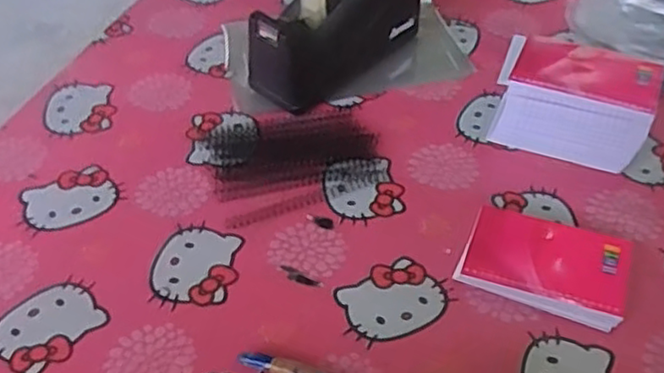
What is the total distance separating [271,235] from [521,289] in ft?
0.726

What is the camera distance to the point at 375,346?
50.7cm

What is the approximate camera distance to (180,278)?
1.847 feet

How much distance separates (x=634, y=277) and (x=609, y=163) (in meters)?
0.135

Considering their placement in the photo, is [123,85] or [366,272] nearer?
[366,272]

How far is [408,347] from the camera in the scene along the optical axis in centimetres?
50.5

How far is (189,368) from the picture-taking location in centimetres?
50.2

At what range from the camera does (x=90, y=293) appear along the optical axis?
1.825ft

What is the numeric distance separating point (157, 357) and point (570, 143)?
42.1 cm

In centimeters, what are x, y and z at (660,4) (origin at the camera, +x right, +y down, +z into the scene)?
(34.3, -18.8, 69.0)

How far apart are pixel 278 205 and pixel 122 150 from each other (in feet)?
0.593

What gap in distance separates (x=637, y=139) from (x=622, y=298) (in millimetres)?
165

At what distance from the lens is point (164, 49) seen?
802 mm

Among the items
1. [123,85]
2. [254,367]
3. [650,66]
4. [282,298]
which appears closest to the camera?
[254,367]

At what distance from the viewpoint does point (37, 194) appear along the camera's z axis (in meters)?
0.641

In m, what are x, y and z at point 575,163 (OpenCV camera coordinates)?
(0.240, -0.022, 0.641)

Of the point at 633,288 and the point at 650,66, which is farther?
the point at 650,66

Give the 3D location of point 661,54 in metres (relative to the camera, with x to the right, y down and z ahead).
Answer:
(0.339, -0.134, 0.676)

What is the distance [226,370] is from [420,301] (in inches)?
6.48

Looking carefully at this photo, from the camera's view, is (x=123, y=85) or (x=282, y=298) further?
(x=123, y=85)

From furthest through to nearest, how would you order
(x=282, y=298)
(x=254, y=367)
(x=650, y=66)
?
(x=650, y=66)
(x=282, y=298)
(x=254, y=367)

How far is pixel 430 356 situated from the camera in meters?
0.498

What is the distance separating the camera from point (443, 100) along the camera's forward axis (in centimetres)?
71.9
